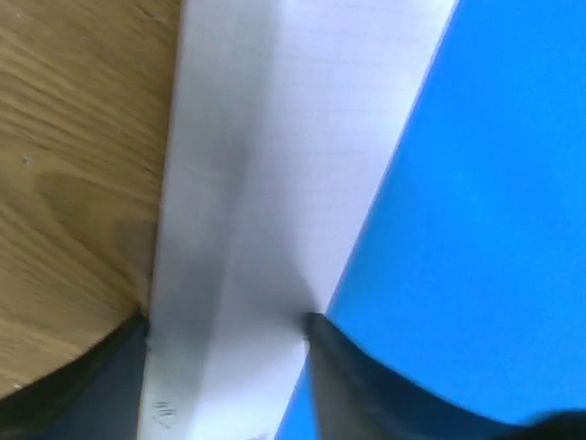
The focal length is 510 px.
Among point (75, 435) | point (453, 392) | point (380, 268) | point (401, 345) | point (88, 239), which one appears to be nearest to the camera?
point (75, 435)

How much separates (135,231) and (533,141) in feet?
0.341

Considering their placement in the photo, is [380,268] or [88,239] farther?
[380,268]

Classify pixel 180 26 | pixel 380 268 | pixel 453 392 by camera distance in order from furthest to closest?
pixel 453 392 → pixel 380 268 → pixel 180 26

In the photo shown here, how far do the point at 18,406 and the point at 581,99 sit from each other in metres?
0.146

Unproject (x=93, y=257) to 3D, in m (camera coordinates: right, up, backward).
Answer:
(-0.051, -0.010, -0.127)

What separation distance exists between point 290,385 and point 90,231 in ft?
0.269

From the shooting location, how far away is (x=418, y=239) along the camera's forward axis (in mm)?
147

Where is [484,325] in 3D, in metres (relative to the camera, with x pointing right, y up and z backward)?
(0.069, -0.038, -0.188)

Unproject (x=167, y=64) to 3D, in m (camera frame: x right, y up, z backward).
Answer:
(-0.026, 0.032, -0.105)

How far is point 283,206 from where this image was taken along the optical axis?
4.38 inches

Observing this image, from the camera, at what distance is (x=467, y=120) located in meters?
0.128

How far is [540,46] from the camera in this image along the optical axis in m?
0.125

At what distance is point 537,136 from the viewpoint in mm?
137

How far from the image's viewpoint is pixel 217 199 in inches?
4.25

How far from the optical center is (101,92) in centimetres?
10.4

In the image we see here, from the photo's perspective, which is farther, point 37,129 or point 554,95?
point 554,95

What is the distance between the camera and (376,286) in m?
0.155

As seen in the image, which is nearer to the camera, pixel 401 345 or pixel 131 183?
pixel 131 183

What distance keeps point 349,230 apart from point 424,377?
3.97 inches

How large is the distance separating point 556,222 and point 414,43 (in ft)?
0.299

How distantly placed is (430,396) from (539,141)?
8.3 cm

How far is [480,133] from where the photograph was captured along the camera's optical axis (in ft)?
0.427
